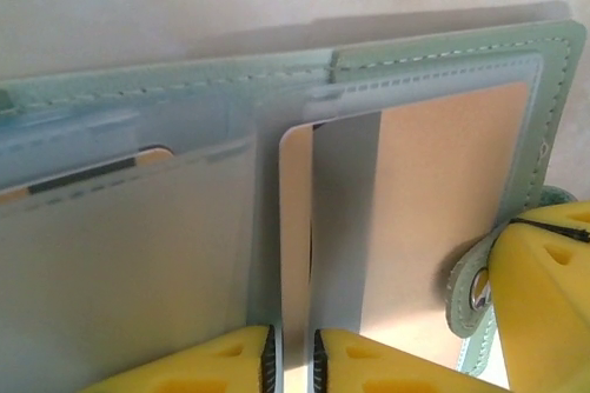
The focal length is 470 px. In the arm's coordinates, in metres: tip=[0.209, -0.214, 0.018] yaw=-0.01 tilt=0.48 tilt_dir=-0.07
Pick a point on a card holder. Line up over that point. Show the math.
Card holder: pixel (63, 287)
Where the gripper would land: (296, 349)
Gap right in the picture ≈ -0.037 m
Gap up in the picture ≈ 0.027 m
Picture right, in the arm's axes = (cos(yaw), sin(yaw)) = (cos(-0.01), sin(-0.01)) = (1.000, -0.010)
Picture up, in the arm's axes = (-sin(yaw), cos(yaw)) = (0.010, 1.000)
Move = gap right × picture right + gap up × picture up = -0.037 × (1.000, -0.010) + 0.027 × (0.010, 1.000) = (-0.037, 0.027) m
Target = tip + move = (0.209, -0.214) + (-0.037, 0.027) = (0.172, -0.187) m
Distance to move = √((-0.037)² + 0.027²) = 0.046 m
Lined up before the move (within 0.02 m)? 0.046 ≥ 0.02, so no
